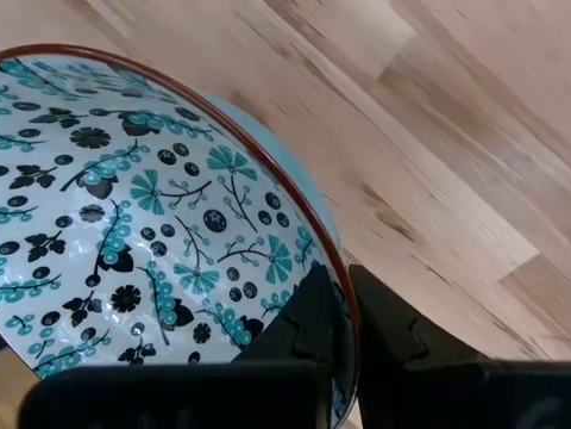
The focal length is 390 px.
Looking at point [374, 141] and point [2, 48], the one further back is point [2, 48].
In the depth comparison of point [376, 33] and point [35, 200], the closer one is point [35, 200].
Of point [324, 151] and point [499, 201], the shallower in depth is point [499, 201].
